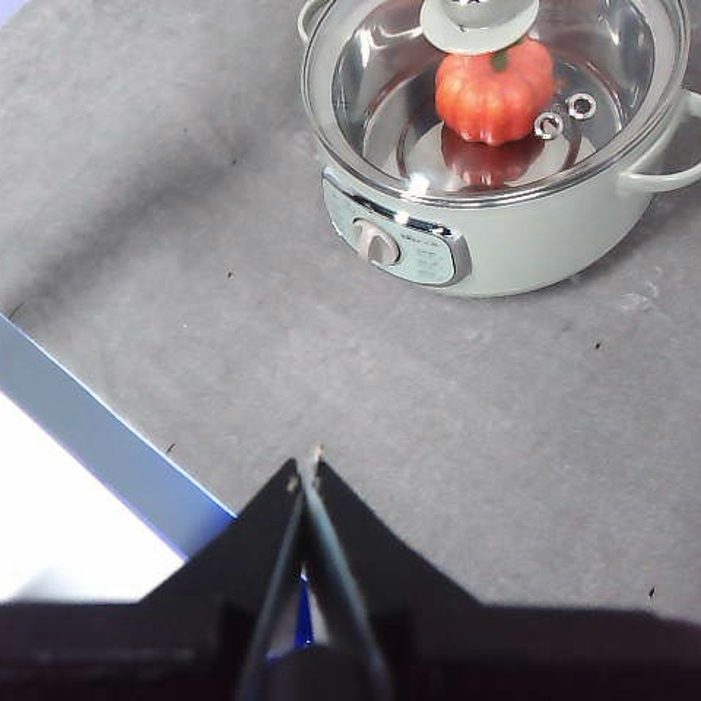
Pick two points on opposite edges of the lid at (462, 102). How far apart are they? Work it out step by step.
Actual size ≈ 23.0 cm
Opposite edges: (305, 102), (673, 102)
Size in the image = 673 − 305 = 368 px
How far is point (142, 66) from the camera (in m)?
0.713
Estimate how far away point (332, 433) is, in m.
0.499
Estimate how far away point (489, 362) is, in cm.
48.9
